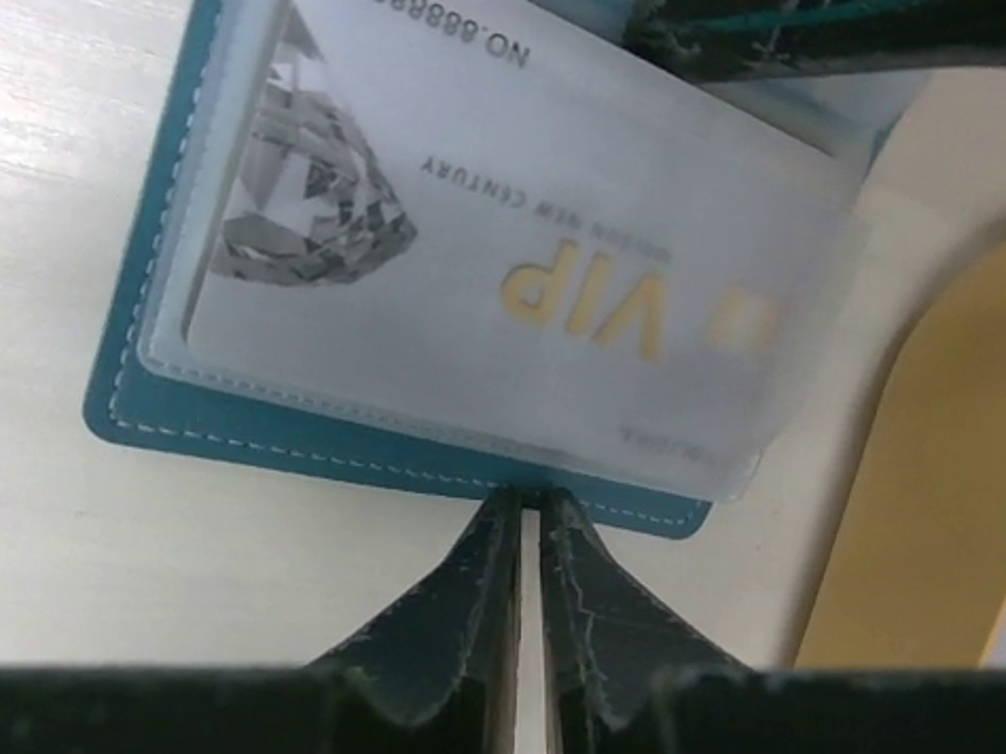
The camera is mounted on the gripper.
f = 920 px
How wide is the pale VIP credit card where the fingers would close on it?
About 0.056 m.
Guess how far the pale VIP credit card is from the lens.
About 0.121 m.
